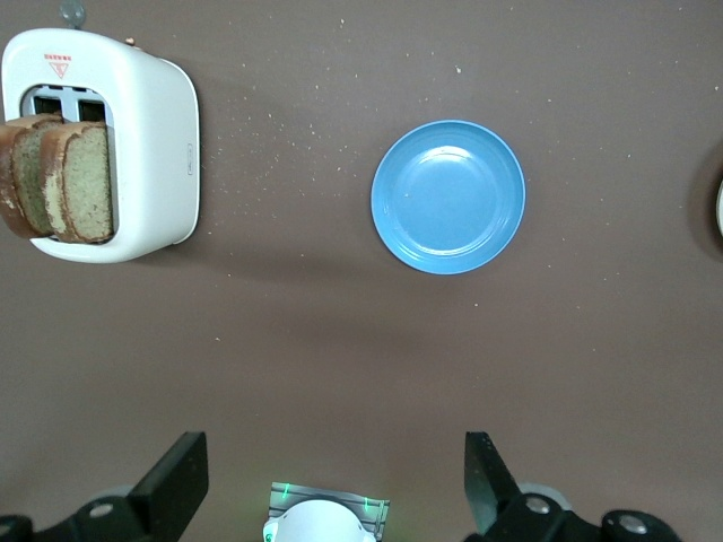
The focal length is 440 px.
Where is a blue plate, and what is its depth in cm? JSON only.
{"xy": [447, 189], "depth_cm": 57.5}
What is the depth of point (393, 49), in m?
0.540
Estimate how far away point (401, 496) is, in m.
0.715
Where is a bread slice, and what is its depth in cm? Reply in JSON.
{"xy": [73, 149], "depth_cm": 37.1}
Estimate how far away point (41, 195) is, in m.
0.393
